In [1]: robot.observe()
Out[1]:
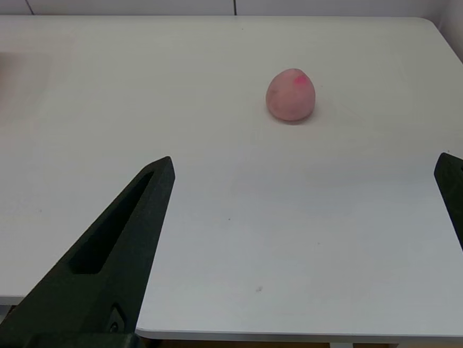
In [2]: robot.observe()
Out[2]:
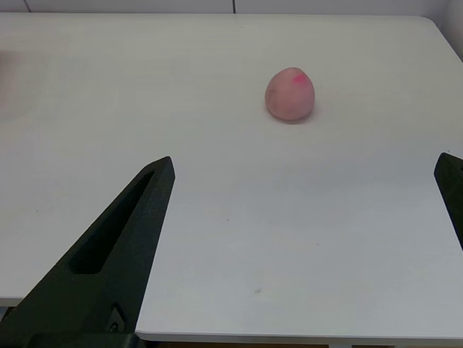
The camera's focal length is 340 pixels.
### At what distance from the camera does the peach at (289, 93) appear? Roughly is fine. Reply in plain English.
The estimated depth of the peach at (289, 93) from the camera is 39 cm.

